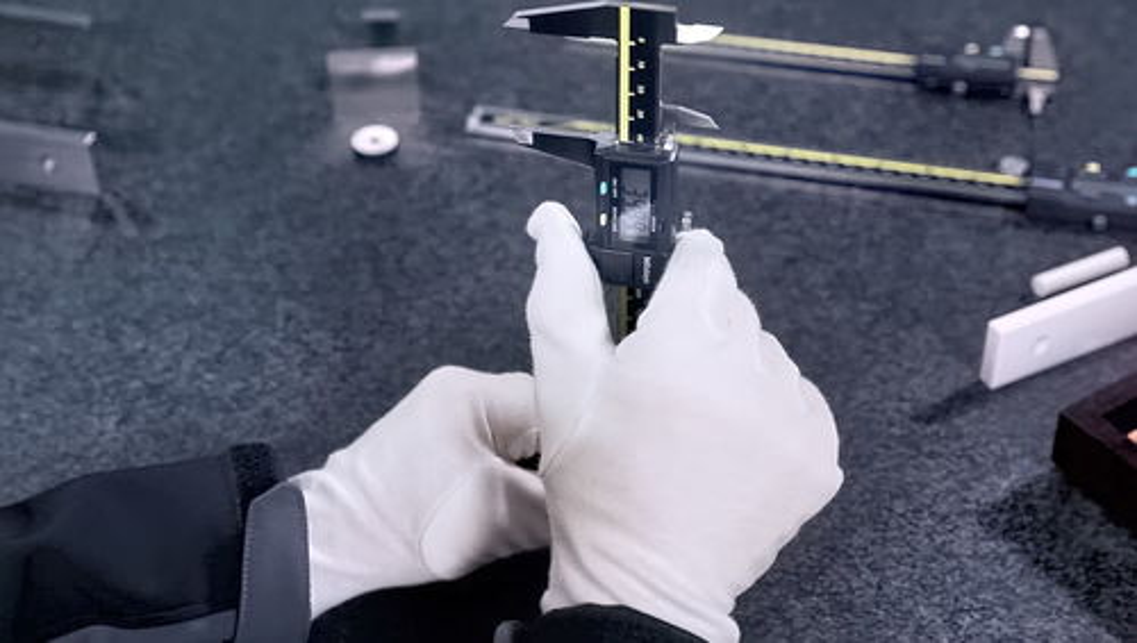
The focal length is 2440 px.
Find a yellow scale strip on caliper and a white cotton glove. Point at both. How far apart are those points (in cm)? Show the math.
Yellow scale strip on caliper: at (828, 160), depth ≈ 123.3 cm
White cotton glove: at (426, 489), depth ≈ 97.3 cm
Offset across the image ≈ 24.0 cm
Depth offset = 123.3 - 97.3 = 26.0 cm
Total distance = sqrt(offset across the image^2 + depth offset^2) = sqrt(24.0^2 + 26.0^2) = 35.4 cm
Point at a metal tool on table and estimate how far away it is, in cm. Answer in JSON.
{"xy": [928, 71], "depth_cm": 127.7}
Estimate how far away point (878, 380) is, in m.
1.110
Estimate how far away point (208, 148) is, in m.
1.263
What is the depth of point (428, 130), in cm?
127.2
